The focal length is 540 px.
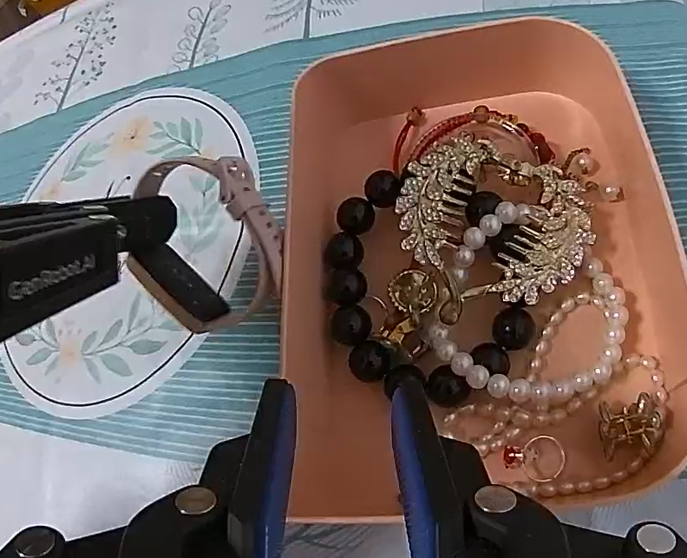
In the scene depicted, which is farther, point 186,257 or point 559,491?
point 186,257

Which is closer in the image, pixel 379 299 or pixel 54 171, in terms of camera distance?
pixel 379 299

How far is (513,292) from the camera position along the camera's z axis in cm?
17.4

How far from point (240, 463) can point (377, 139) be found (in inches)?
7.04

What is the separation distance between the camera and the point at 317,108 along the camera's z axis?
0.714 feet

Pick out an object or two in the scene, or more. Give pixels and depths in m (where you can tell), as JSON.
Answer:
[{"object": "tray", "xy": [578, 94], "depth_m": 0.208}, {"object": "black bead bracelet", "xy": [353, 273]}, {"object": "band", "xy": [245, 195]}, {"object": "rhinestone hair comb", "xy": [556, 241], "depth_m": 0.175}]

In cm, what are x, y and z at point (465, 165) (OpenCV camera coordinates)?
(4.6, -4.3, 19.3)

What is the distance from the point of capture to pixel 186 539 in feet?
0.229

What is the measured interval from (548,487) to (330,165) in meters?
0.158

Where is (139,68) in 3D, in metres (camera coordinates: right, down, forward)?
(-0.143, -0.147, 0.332)

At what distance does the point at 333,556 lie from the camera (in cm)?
18.0

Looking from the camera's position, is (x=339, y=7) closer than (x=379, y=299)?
No

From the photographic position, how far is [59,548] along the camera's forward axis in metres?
0.065

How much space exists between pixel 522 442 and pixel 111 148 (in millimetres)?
286

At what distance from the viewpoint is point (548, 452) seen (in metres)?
0.167

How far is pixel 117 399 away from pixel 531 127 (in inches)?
9.05

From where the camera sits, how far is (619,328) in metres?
0.166

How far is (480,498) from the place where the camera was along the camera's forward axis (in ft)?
0.257
